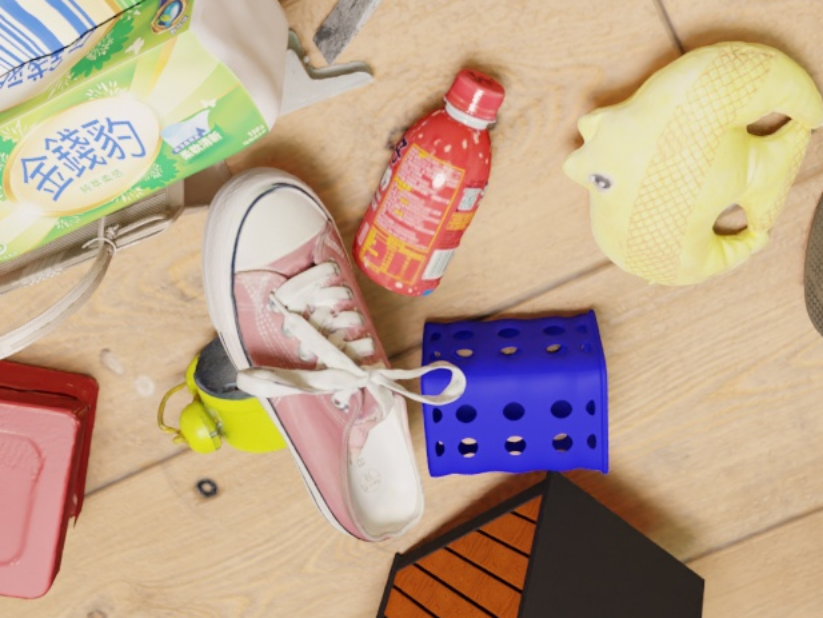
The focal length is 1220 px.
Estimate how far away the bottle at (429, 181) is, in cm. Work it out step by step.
Edges: (485, 73), (385, 288)
Actual size across the view ≈ 14.4 cm
Size in the image = sqrt((485 - 385)^2 + (288 - 73)^2) = 237 px
Distance from the camera = focal length * actual size / size in the image = 1220 * 14.4 / 237 = 74.1 cm
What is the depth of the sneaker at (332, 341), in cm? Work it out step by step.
Edges: (204, 227), (424, 496)
Actual size across the view ≈ 20.1 cm
Size in the image = sqrt((424 - 204)^2 + (496 - 227)^2) = 348 px
Distance from the camera = focal length * actual size / size in the image = 1220 * 20.1 / 348 = 70.5 cm
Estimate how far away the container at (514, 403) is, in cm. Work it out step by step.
Edges: (419, 408), (609, 407)
Actual size across the view ≈ 12.2 cm
Size in the image = sqrt((609 - 419)^2 + (408 - 407)^2) = 190 px
Distance from the camera = focal length * actual size / size in the image = 1220 * 12.2 / 190 = 78.3 cm
